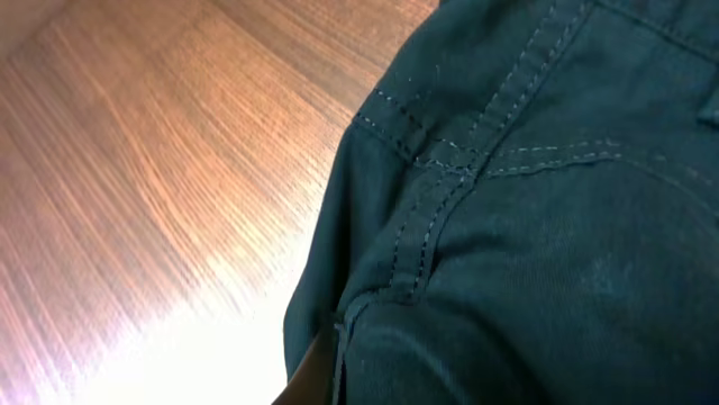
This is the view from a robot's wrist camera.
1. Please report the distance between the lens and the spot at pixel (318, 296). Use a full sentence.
From where the picture was taken, the spot at pixel (318, 296) is about 0.149 m away.
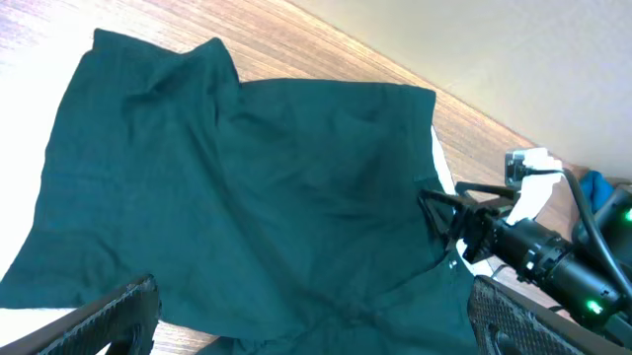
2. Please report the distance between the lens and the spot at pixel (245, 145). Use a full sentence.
From where the picture was taken, the spot at pixel (245, 145) is about 0.364 m away.
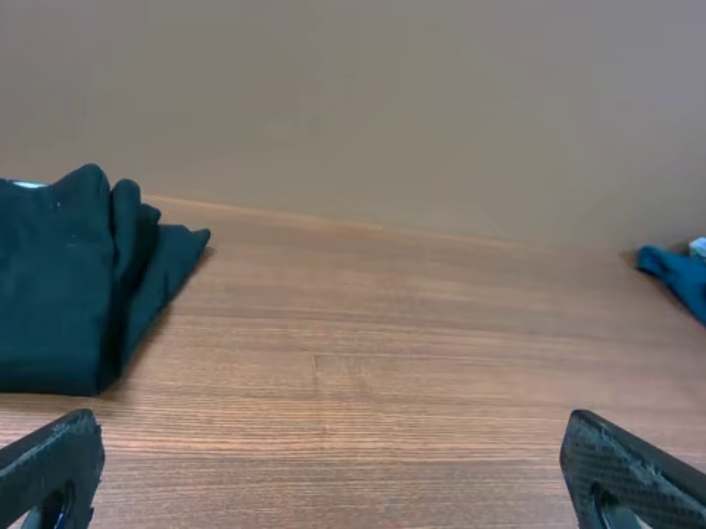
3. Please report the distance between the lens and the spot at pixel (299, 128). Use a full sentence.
From where the picture was taken, the spot at pixel (299, 128) is about 0.571 m away.
